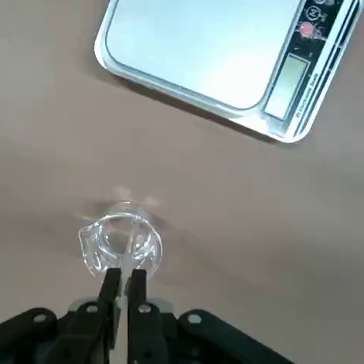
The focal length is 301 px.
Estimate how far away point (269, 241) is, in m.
0.300
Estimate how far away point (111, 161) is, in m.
0.287
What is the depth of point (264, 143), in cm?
28.8
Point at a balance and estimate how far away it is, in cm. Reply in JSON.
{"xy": [227, 52], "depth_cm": 24.5}
